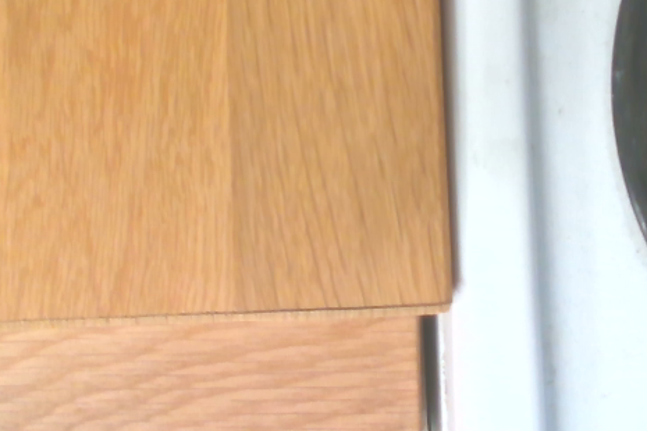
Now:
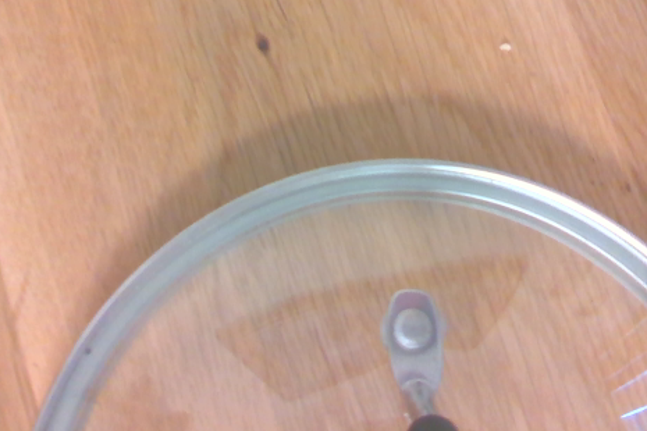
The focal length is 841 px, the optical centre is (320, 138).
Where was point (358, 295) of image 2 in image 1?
out of view
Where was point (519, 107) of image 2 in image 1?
out of view
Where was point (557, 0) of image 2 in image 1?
out of view
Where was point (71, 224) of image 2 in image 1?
out of view
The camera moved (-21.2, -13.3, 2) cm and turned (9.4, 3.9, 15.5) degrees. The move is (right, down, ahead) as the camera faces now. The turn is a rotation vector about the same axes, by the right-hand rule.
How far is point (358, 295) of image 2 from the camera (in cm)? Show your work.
Same point in image 1: out of view, so can't triangulate
Depth: about 19.8 cm
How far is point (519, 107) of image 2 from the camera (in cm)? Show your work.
Same point in image 1: out of view, so can't triangulate
Depth: about 21.0 cm
